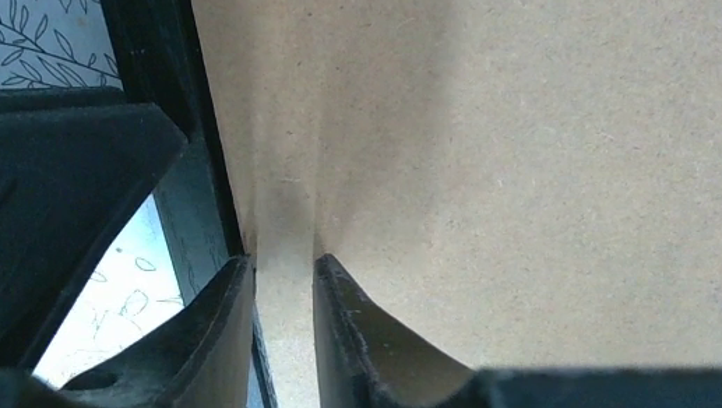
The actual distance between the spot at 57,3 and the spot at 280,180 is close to 6.4 centimetres.
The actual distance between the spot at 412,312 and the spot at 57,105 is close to 10.2 centimetres.
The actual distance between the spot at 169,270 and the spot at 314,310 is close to 4.4 centimetres.
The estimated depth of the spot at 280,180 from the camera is 14.2 centimetres.
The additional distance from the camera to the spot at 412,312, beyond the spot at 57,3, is 3.8 centimetres.
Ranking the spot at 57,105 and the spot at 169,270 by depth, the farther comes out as the spot at 169,270.
